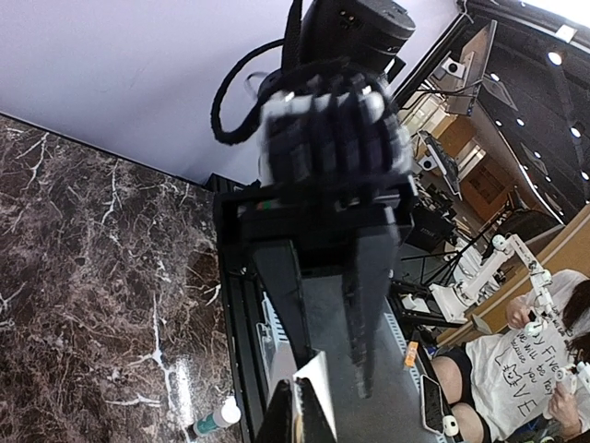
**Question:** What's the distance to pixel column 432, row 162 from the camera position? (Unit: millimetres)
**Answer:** about 840 millimetres

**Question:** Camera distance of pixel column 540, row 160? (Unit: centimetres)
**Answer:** about 394.0 centimetres

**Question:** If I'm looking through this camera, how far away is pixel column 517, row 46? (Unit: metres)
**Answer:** about 3.085 metres

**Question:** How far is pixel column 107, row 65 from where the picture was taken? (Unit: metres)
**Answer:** about 0.525 metres

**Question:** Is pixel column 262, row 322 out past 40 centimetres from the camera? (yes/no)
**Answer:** yes

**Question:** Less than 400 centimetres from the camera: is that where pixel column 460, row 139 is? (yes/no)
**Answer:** no

